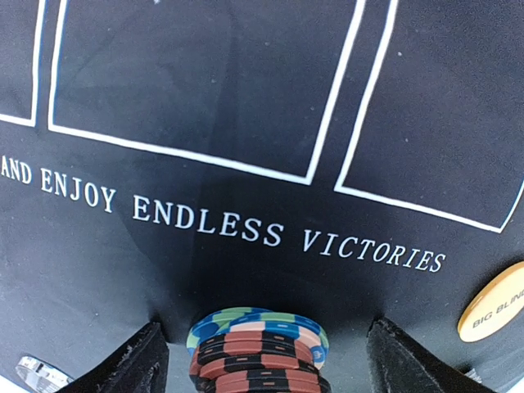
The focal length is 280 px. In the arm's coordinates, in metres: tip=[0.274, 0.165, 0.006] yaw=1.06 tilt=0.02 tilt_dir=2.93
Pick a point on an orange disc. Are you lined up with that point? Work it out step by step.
Orange disc: pixel (495, 304)
Where the gripper would land: (267, 337)
Offset right in the picture ≈ 0.101 m
Offset up in the picture ≈ 0.005 m
Picture right, in the arm's axes = (cos(yaw), sin(yaw)) = (cos(1.06), sin(1.06)) = (0.489, 0.872)
Picture up, in the arm's axes = (-sin(yaw), cos(yaw)) = (-0.872, 0.489)
Move = offset right × picture right + offset up × picture up = 0.101 × (0.489, 0.872) + 0.005 × (-0.872, 0.489) = (0.045, 0.091) m
Goal = tip + move = (0.274, 0.165) + (0.045, 0.091) = (0.319, 0.256) m
Length of the move = √(0.045² + 0.091²) = 0.102 m
Lined up (within 0.02 m)? 0.102 ≥ 0.02, so no
